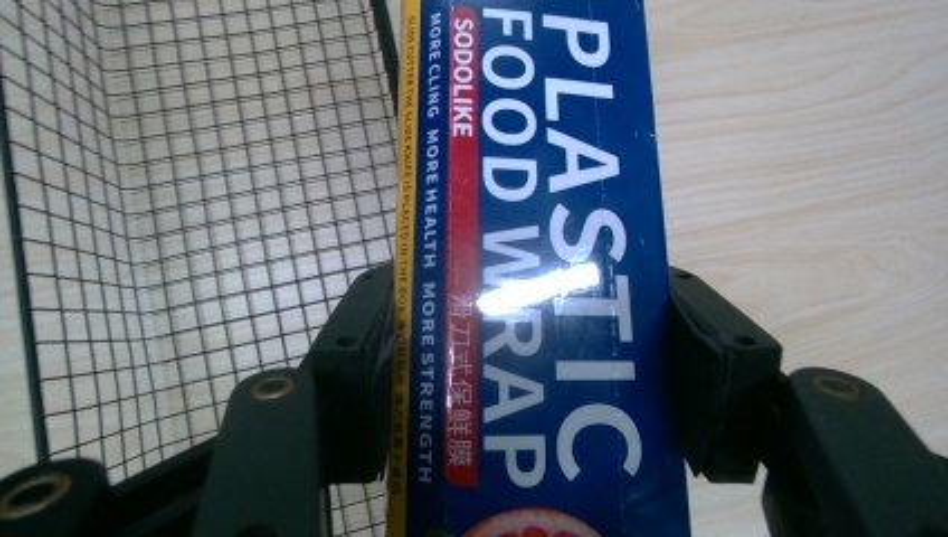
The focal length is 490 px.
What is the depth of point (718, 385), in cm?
7.3
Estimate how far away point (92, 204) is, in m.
0.244
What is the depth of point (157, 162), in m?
0.252
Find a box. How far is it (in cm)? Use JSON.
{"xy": [535, 453], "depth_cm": 7.9}
